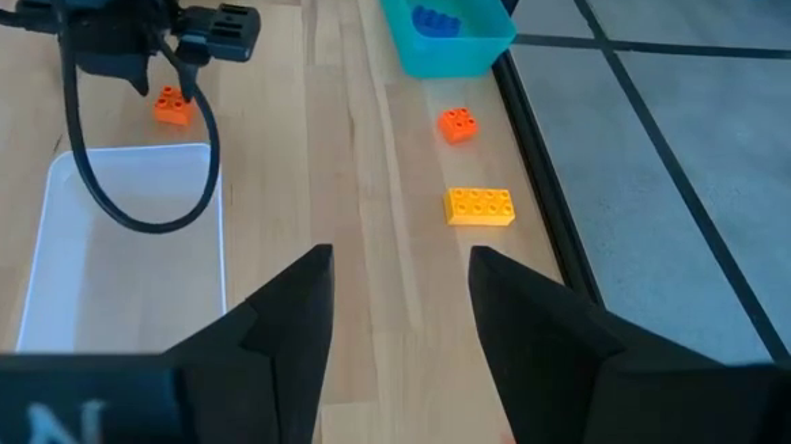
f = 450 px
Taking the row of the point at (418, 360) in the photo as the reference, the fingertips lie above it.
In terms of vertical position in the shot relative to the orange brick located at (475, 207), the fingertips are further down.
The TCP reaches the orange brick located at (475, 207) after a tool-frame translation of 105 millimeters to the right, 105 millimeters down and 312 millimeters forward.
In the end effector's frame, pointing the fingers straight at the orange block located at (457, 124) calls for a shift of 100 millimeters to the right and 39 millimeters down.
